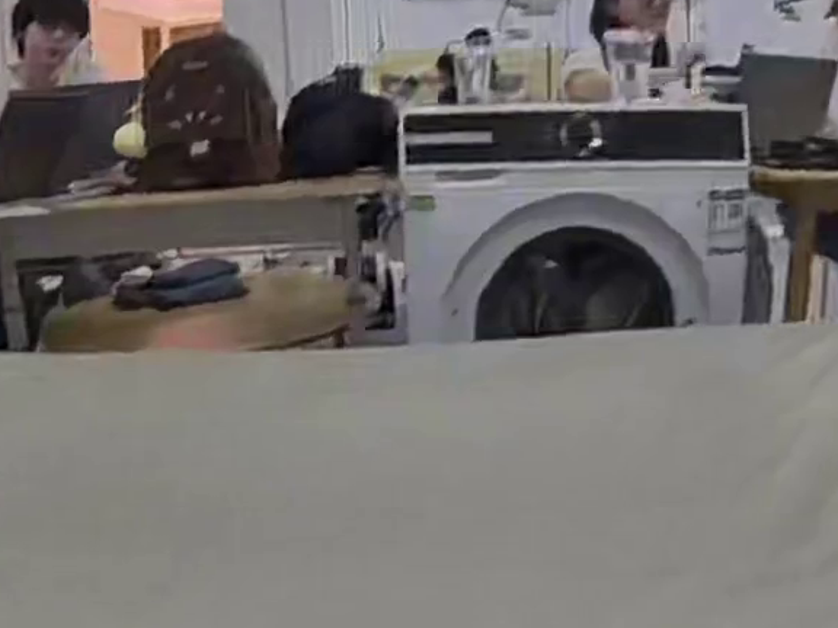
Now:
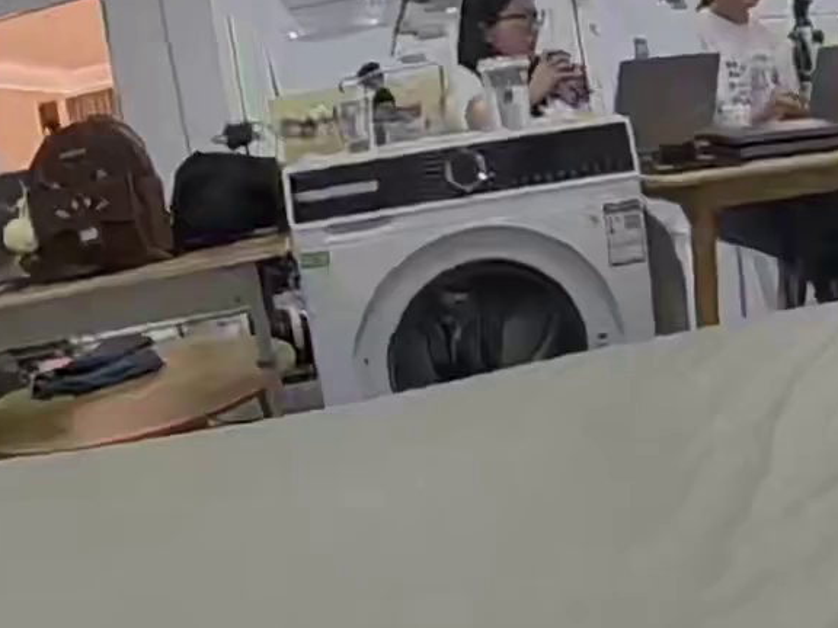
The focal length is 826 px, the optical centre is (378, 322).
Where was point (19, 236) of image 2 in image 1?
[129, 141]
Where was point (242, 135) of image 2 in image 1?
[351, 79]
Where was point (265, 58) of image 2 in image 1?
[374, 12]
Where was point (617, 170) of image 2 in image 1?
[727, 158]
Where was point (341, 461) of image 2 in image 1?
[418, 400]
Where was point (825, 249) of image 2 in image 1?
out of view
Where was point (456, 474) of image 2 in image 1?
[545, 419]
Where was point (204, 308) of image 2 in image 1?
[295, 240]
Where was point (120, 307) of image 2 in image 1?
[216, 224]
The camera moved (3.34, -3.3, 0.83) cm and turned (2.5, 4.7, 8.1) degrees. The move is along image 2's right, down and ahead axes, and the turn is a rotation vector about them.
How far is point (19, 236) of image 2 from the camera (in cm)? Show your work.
Match in image 1: (129, 141)
Lens distortion: too large to triangulate
Depth by eye: about 128.7 cm
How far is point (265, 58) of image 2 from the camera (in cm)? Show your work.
Match in image 1: (374, 12)
Lens distortion: too large to triangulate
Depth by eye: about 712.1 cm
